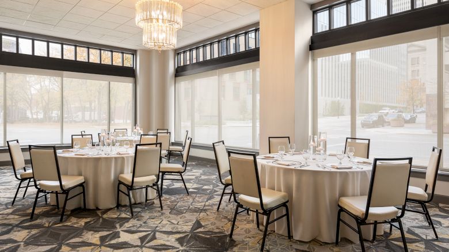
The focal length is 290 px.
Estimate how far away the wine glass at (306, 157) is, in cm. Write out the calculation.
Edges: (306, 149), (306, 165)
Actual size ≈ 22.0 cm
Size in the image = 165 − 149 = 16 px
Depth = focal length × actual size ÷ size in the image = 290 × 22.0 ÷ 16 = 398.8 cm
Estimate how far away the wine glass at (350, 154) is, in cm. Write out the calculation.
Edges: (353, 146), (349, 161)
Actual size ≈ 18.3 cm
Size in the image = √((353 − 349)² + (161 − 146)²) = 16 px
Depth = focal length × actual size ÷ size in the image = 290 × 18.3 ÷ 16 = 331.7 cm
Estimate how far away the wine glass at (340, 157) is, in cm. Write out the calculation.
Edges: (340, 152), (340, 164)
Actual size ≈ 14.5 cm
Size in the image = 164 − 152 = 12 px
Depth = focal length × actual size ÷ size in the image = 290 × 14.5 ÷ 12 = 350.4 cm
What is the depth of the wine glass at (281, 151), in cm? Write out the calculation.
Edges: (281, 145), (281, 159)
Actual size ≈ 19.5 cm
Size in the image = 159 − 145 = 14 px
Depth = focal length × actual size ÷ size in the image = 290 × 19.5 ÷ 14 = 403.9 cm
